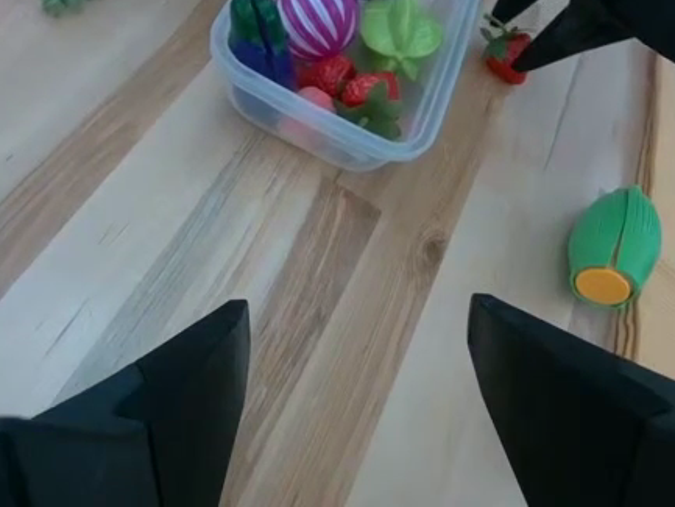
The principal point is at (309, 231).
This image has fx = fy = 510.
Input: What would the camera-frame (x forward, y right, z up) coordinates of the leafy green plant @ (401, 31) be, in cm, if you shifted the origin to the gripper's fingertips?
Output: 17.8, 4.2, 13.3
